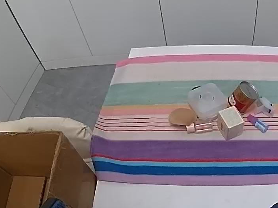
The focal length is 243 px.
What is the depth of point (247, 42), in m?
1.177
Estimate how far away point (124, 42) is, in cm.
129.9
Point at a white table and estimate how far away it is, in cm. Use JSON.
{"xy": [203, 203], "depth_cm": 48.3}
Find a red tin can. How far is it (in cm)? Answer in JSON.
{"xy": [244, 96], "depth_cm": 53.2}
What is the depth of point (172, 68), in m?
0.706
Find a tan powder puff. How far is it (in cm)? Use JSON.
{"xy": [181, 116], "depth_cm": 59.9}
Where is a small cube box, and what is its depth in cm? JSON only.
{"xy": [230, 123], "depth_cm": 51.9}
